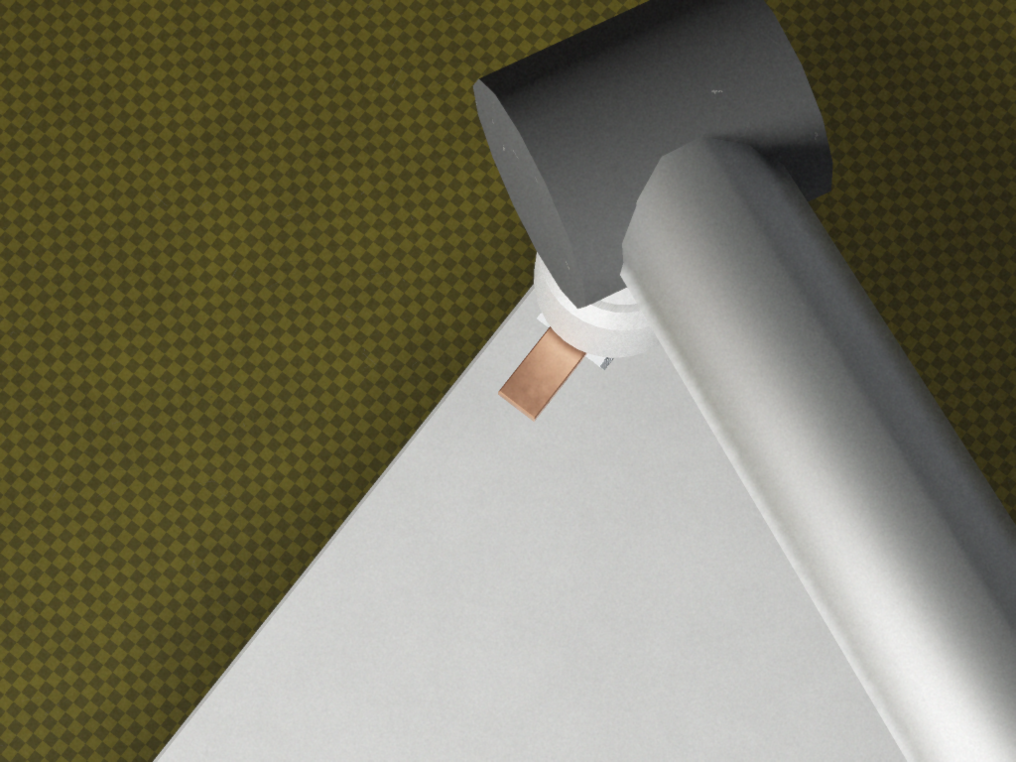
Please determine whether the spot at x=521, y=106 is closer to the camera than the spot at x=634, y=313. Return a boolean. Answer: True
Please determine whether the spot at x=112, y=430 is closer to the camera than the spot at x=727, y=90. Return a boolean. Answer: False
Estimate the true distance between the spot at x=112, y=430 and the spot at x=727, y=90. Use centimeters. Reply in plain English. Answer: From the spot at x=112, y=430 to the spot at x=727, y=90 it is 147 centimetres.
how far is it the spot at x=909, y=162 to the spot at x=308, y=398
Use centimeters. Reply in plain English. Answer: The segment joining the spot at x=909, y=162 and the spot at x=308, y=398 has a length of 54 centimetres.
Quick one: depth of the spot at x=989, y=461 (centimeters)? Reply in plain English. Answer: The camera depth at the spot at x=989, y=461 is 214 centimetres.
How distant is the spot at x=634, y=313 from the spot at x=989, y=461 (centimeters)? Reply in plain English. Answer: The distance from the spot at x=989, y=461 to the spot at x=634, y=313 is 133 centimetres.
